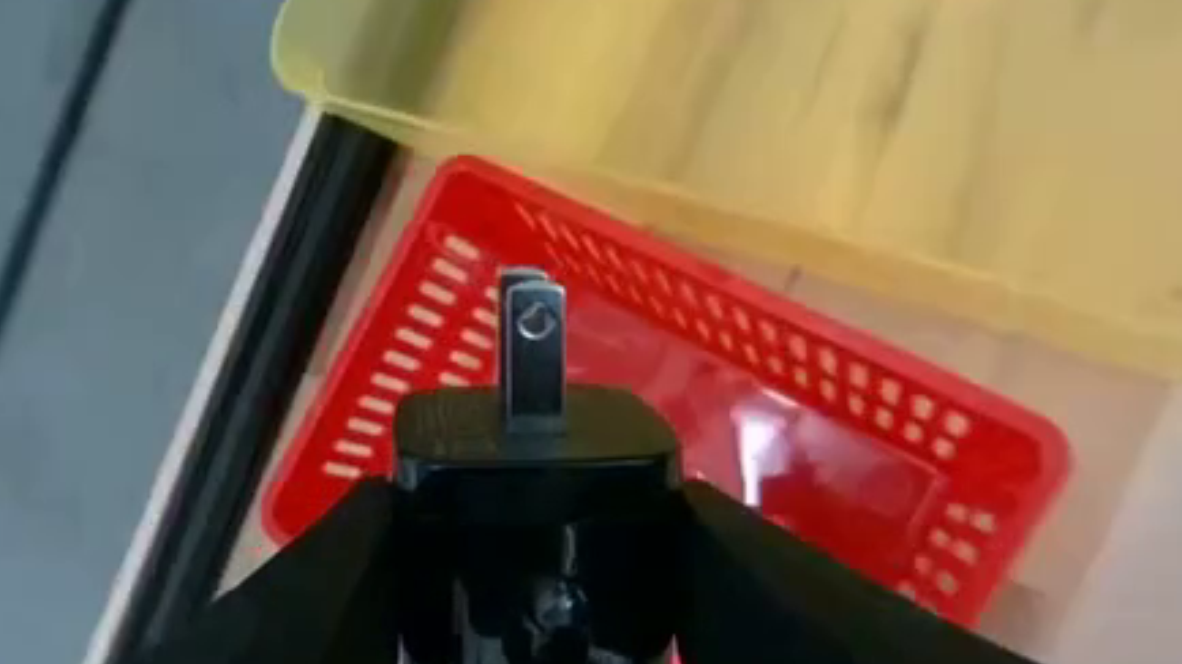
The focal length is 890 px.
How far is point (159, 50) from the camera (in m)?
1.662
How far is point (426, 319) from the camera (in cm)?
24.6
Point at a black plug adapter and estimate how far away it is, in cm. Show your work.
Location: (535, 564)
Edge pixels: (398, 526), (683, 516)
Apparent size = sqrt((683 - 398)^2 + (526 - 516)^2) = 285 px
Actual size: about 3.1 cm
Distance from the camera = focal length * actual size / apparent size = 890 * 3.1 / 285 = 9.7 cm
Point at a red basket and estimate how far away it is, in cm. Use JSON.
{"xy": [783, 461], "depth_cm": 22.2}
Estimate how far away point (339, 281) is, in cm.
30.5
